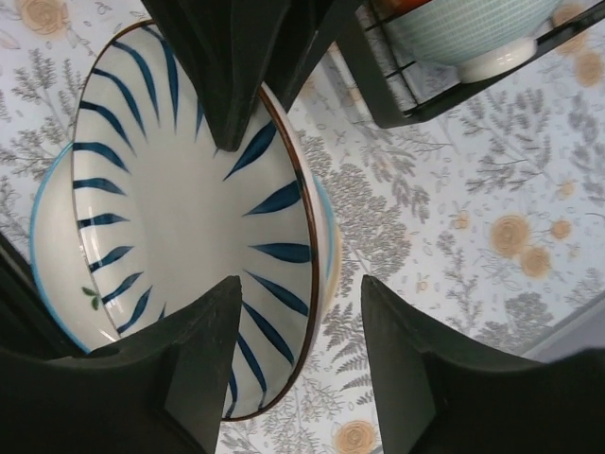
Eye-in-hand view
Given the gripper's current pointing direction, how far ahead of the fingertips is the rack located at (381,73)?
5.3in
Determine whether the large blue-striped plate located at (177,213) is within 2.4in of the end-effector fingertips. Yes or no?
no
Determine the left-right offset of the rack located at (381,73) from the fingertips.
right 1.9in
